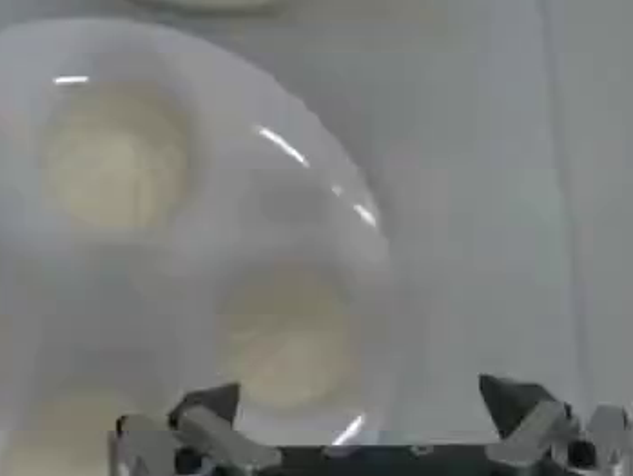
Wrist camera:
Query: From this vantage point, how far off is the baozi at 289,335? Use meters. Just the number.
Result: 0.353
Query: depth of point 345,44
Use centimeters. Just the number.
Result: 42.2
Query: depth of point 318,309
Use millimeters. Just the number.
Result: 363
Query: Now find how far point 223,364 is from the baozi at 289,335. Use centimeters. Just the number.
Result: 4.2
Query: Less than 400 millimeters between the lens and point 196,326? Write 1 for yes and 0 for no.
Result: 1
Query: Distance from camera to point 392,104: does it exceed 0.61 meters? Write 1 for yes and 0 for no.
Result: 0
